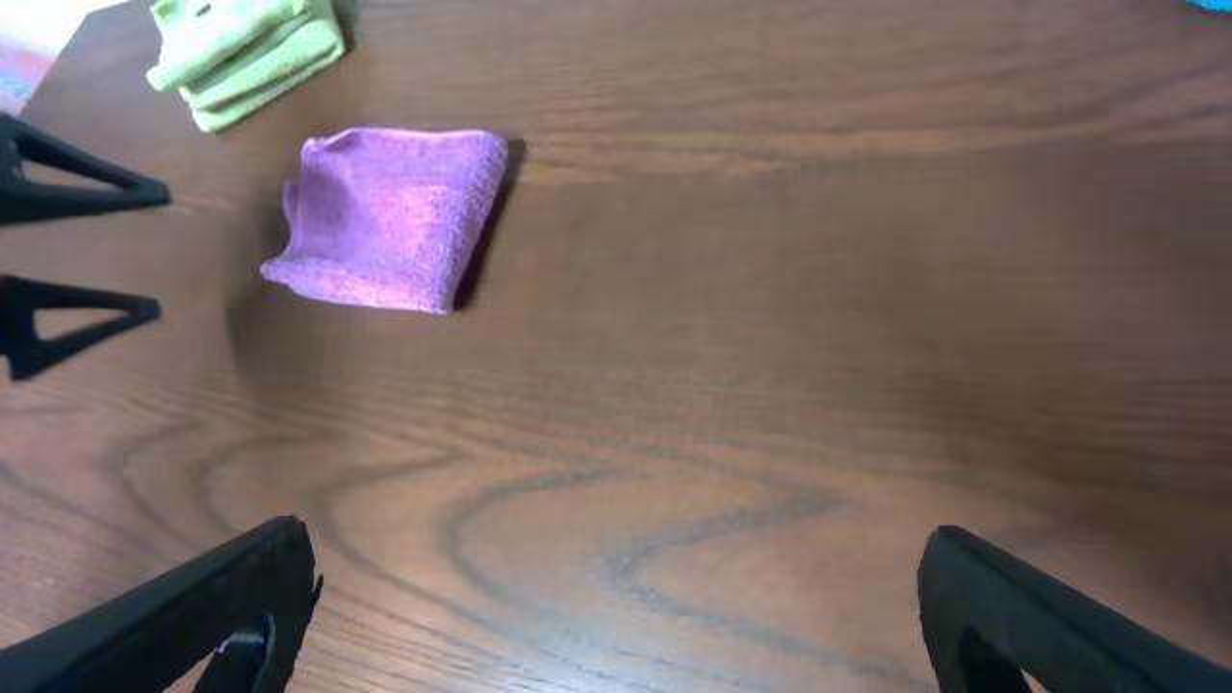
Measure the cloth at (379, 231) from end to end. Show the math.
True size ≈ 12.3 cm
Edges: (358, 305), (408, 131)
Apparent size = √((408 - 358)² + (305 - 131)²) = 181 px
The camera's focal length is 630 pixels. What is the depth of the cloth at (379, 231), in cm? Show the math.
Depth = focal length × true size / apparent size = 630 × 12.3 / 181 = 42.8 cm
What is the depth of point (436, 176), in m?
0.397
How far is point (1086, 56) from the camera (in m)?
0.311
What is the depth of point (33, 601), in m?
0.422
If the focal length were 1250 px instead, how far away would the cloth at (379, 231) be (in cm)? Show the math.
Depth = focal length × true size / apparent size = 1250 × 12.3 / 181 = 84.9 cm
